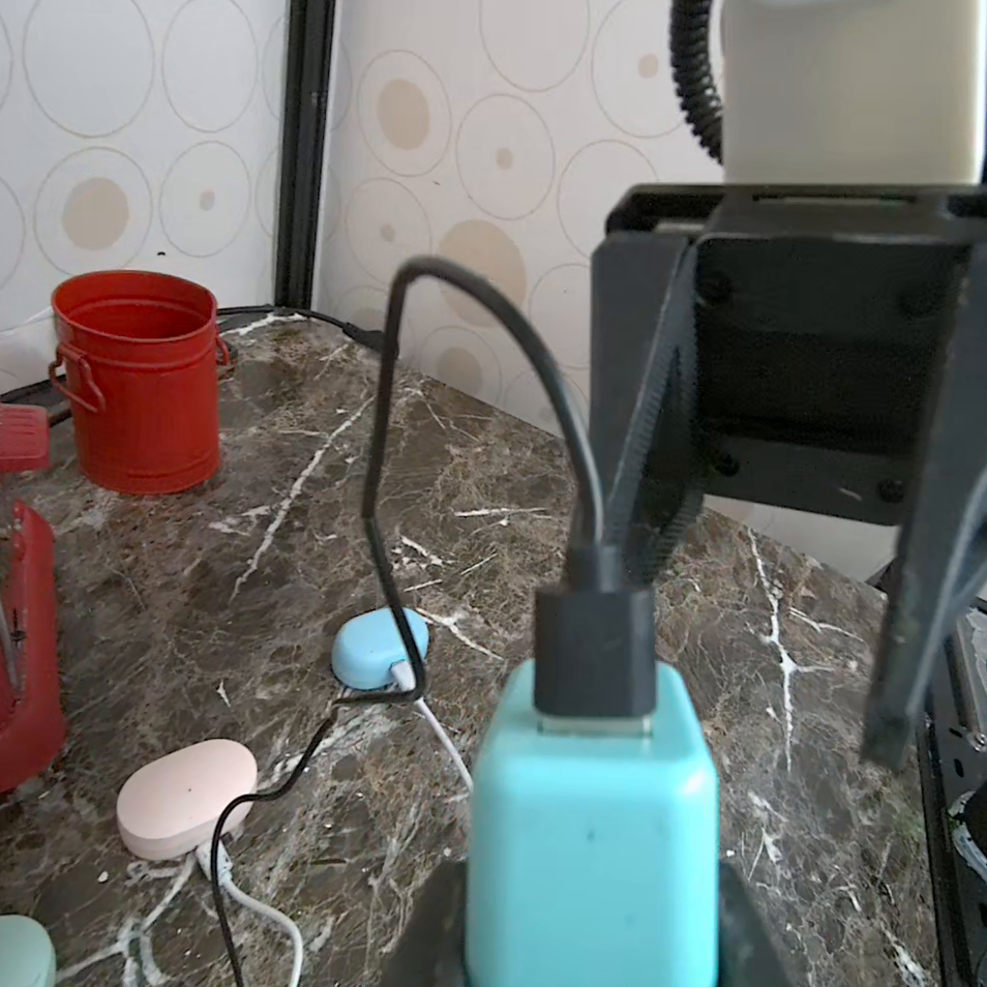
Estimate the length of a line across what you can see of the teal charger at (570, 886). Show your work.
Actual size ≈ 2.5 cm
Edge pixels: (468, 886), (717, 886)
Apparent size = 717 - 468 = 249 px
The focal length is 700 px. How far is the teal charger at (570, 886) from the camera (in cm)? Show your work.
Depth = focal length · actual size / apparent size = 700 · 2.5 / 249 = 7.0 cm
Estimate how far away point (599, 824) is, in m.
0.069
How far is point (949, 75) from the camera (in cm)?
11.8
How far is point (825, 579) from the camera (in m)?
0.671
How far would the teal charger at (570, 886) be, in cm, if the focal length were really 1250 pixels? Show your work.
Depth = focal length · actual size / apparent size = 1250 · 2.5 / 249 = 12.6 cm
